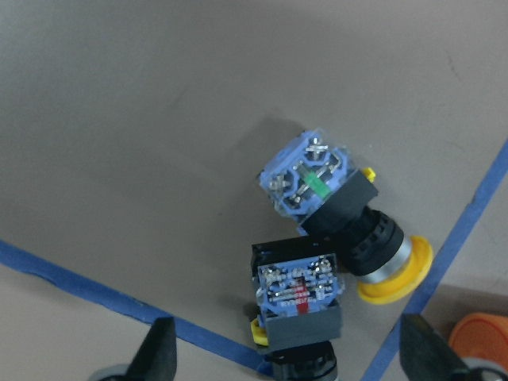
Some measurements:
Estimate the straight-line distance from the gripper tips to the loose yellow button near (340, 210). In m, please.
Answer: The fingertips are 0.056 m from the loose yellow button near (340, 210).
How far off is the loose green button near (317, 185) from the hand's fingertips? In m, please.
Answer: About 0.063 m from the loose green button near (317, 185).
